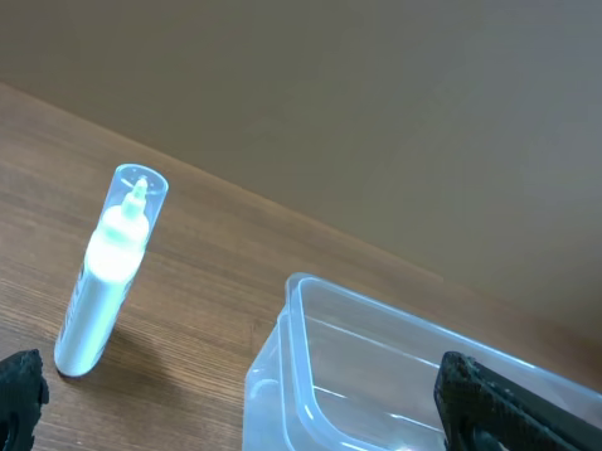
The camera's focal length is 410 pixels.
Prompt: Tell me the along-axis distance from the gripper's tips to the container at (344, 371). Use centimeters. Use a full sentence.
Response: In the gripper's forward direction, the gap from the tips to the container at (344, 371) measures 16.2cm.

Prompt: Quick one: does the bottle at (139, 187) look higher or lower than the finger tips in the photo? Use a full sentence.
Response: In the photo, the bottle at (139, 187) appears higher than the finger tips.

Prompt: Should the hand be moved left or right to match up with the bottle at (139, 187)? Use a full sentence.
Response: To reach the bottle at (139, 187), the hand has to go left.

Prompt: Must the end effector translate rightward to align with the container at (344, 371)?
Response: Yes.

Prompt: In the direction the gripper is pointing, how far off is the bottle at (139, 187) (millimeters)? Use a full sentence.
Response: Only counting the approach direction, the bottle at (139, 187) is forward of the fingertip plane by 138mm.

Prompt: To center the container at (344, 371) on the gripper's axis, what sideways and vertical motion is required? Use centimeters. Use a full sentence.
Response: The in-plane displacement from the gripper axis to the container at (344, 371) amounts to 7.8cm to the right and 16.4cm down.

